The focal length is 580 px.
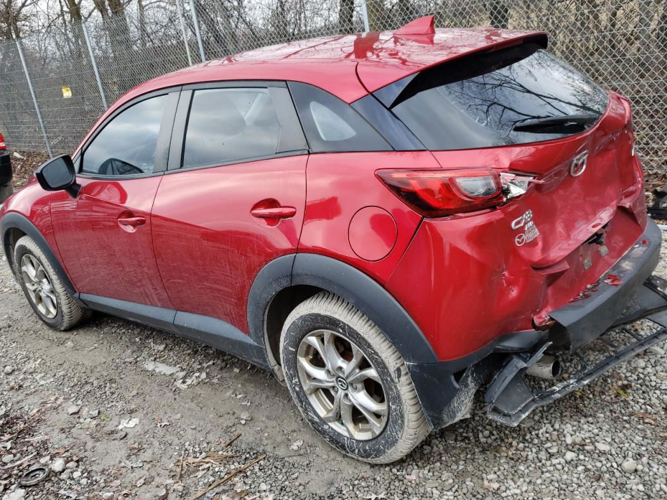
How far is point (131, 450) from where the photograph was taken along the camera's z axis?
2.79 m

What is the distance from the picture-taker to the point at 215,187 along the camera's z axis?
2.62 metres

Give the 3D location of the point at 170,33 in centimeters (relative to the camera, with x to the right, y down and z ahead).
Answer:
(-243, -323, 856)

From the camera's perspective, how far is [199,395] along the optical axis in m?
3.18

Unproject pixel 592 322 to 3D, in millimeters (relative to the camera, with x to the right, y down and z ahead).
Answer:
(964, 270, 2189)

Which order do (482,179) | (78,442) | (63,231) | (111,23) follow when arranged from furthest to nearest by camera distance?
(111,23), (63,231), (78,442), (482,179)

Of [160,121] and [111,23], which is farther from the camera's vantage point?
[111,23]

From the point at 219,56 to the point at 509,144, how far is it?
6.71 metres

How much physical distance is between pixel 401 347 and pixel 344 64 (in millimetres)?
1139

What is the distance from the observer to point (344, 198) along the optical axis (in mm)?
2123

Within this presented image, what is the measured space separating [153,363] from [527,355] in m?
2.37

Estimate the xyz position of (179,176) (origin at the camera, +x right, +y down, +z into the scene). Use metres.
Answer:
(-0.75, -0.36, 2.82)

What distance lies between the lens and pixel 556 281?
2170 mm

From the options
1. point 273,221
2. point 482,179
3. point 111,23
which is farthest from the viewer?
point 111,23

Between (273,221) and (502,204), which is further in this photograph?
(273,221)

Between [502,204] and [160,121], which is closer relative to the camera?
[502,204]

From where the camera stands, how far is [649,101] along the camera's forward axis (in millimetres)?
5305

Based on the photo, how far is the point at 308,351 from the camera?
2508 millimetres

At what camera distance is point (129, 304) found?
11.3 ft

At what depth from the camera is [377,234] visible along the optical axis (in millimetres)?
2051

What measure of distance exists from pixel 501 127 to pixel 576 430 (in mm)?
1345

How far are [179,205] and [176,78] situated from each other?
73 cm

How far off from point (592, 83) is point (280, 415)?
2179 millimetres
